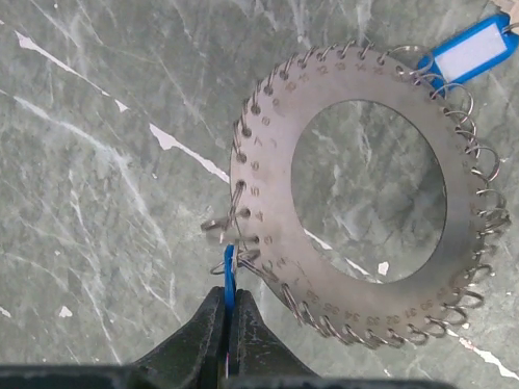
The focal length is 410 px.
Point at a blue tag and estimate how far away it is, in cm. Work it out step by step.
Position in the image: (484, 45)
Endpoints: (461, 34), (484, 72)
Span in the image = √((484 - 461)² + (72 - 34)²) = 44 px
True span ≈ 2.2 cm
Distance = focal length · true span / span in the image = 410 · 2.2 / 44 = 20.5 cm
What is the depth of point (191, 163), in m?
0.268
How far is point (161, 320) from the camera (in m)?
0.315
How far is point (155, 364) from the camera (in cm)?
7.9
